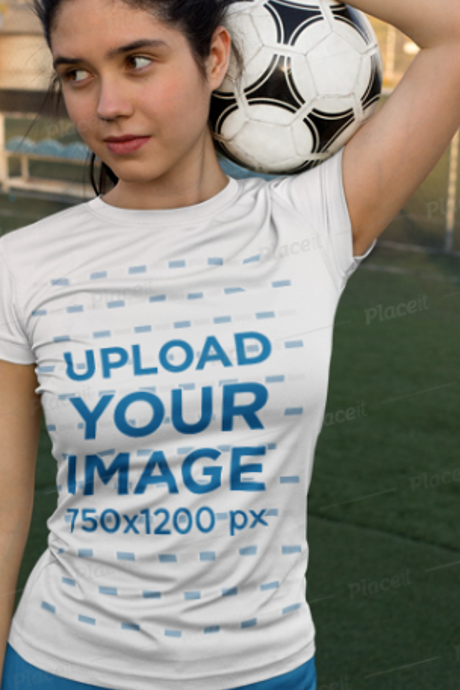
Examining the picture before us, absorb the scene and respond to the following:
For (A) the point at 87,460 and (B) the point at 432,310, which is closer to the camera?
(A) the point at 87,460

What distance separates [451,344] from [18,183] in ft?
22.2

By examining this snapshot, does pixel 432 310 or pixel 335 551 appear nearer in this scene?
pixel 335 551

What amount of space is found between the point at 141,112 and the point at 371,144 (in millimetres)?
347

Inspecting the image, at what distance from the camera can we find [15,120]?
20727 millimetres

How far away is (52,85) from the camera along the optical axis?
160 cm

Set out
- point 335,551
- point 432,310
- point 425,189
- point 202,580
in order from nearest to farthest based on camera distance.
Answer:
1. point 202,580
2. point 335,551
3. point 432,310
4. point 425,189

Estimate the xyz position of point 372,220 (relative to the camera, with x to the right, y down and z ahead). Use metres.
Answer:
(0.20, -0.17, 1.51)

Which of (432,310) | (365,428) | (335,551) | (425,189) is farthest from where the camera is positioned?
(425,189)

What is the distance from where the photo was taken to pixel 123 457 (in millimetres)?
1324

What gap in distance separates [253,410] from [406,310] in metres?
6.19

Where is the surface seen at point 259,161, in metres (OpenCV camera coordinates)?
(0.04, -0.27, 1.63)

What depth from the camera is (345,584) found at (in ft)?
12.0

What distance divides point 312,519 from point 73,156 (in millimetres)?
8650

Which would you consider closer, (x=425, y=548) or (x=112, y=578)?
(x=112, y=578)

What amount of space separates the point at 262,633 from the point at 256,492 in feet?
0.58

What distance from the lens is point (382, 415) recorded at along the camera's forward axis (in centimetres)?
527

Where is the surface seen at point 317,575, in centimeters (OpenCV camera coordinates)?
(29, 78, 373)

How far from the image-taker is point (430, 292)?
8082mm

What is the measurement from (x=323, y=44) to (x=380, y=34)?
19.7m

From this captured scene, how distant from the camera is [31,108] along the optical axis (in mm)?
12217

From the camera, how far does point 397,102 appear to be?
150 cm

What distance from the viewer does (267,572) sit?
136 cm
